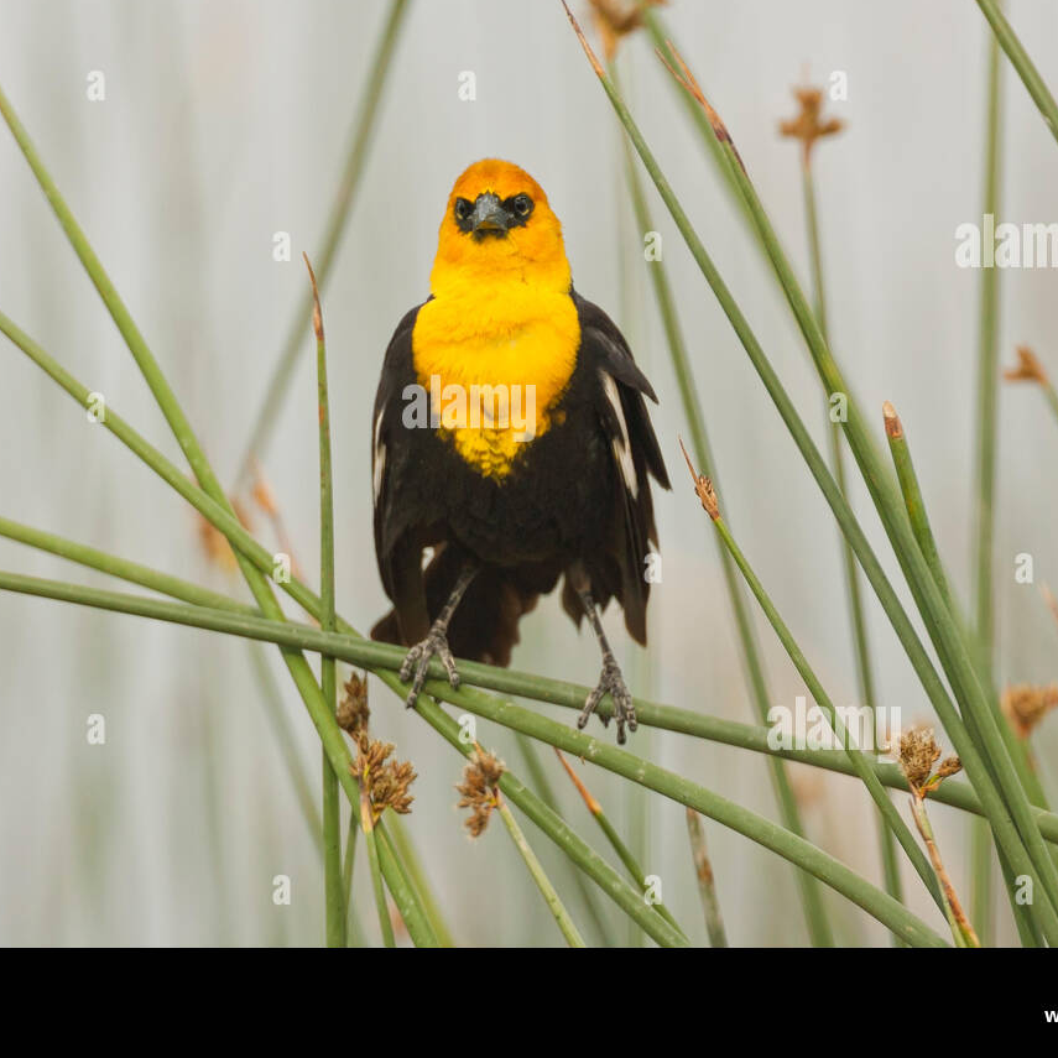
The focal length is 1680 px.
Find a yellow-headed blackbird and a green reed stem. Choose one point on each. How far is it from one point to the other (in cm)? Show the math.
Yellow-headed blackbird: at (507, 443), depth ≈ 61.1 cm
Green reed stem: at (131, 344), depth ≈ 46.2 cm
Offset across the image ≈ 11.0 cm
Depth offset = 61.1 - 46.2 = 14.9 cm
Straight-line distance = √(offset across the image² + depth offset²) = √(11.0² + 14.9²) = 18.5 cm
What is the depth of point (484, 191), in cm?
60.7
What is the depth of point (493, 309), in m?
0.604
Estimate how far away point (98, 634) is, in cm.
71.6
